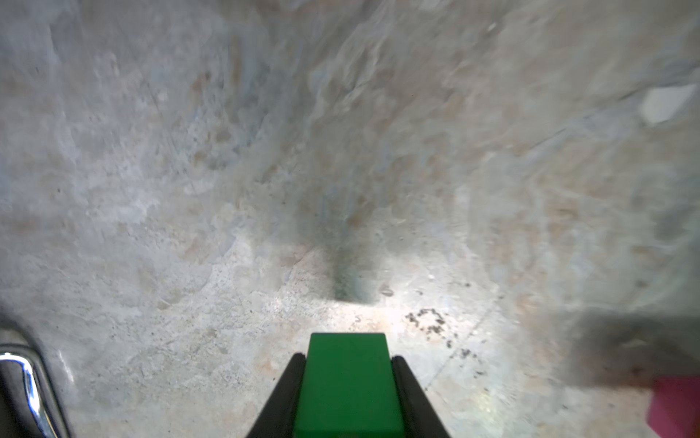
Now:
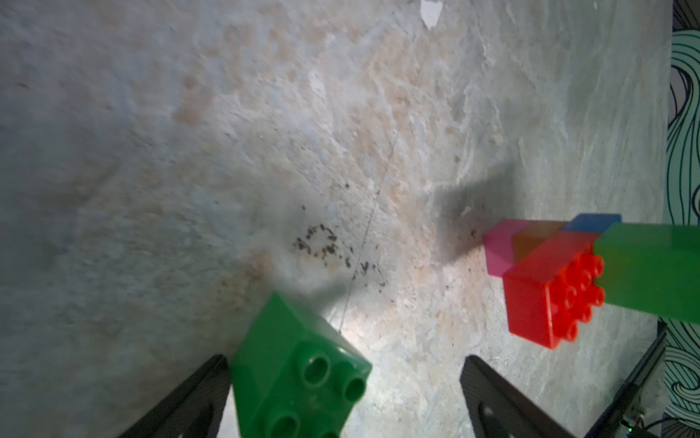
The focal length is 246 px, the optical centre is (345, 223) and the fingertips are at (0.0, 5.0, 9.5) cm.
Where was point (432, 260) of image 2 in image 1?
[552, 375]
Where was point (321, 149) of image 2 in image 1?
[449, 252]
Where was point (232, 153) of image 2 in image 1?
[377, 247]
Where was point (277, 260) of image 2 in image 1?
[391, 323]
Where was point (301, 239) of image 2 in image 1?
[413, 315]
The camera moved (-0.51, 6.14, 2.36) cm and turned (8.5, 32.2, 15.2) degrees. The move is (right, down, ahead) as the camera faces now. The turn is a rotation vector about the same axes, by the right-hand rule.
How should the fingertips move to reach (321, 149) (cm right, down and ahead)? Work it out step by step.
Same point in image 1: (449, 252)
Lens distortion: small
Without the rotation = (449, 252) rotated by (-8.5, -32.2, -15.2) degrees = (315, 278)
Disparity in y = 278 - 149 = 129 px
Pixels from centre = 278 - 223 = 55 px
Depth = (focal length * move down - pixels from centre * move ahead) / disparity = (246 * 6.14 - 55 * 2.36) / 129 = (1510.44 - 129.8) / 129 = 1380.64 / 129 = 10.7 cm
Right of the camera ~ -1.1 cm
Down from the camera ~ -3.0 cm
From the fingertips = (right, down, depth) - fingertips = (-1.1, -3.0, 10.7) - (0.0, 5.0, 9.5) = (-1.1, -8.0, 1.2) cm
Would closing now pinch that exact spot? no
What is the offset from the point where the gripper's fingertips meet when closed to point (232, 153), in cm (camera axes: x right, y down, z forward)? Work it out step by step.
Same point in image 1: (377, 247)
Lens distortion: small
Without the rotation = (377, 247) rotated by (-8.5, -32.2, -15.2) degrees = (244, 299)
Disparity in y = 299 - 153 = 146 px
Pixels from centre = 299 - 223 = 76 px
Depth = (focal length * move down - pixels from centre * move ahead) / disparity = (246 * 6.14 - 76 * 2.36) / 146 = (1510.44 - 179.36) / 146 = 1331.08 / 146 = 9.1 cm
Right of the camera ~ -4.2 cm
Down from the camera ~ -2.4 cm
From the fingertips = (right, down, depth) - fingertips = (-4.2, -2.4, 9.1) - (0.0, 5.0, 9.5) = (-4.2, -7.4, -0.4) cm
Would closing now pinch that exact spot? no
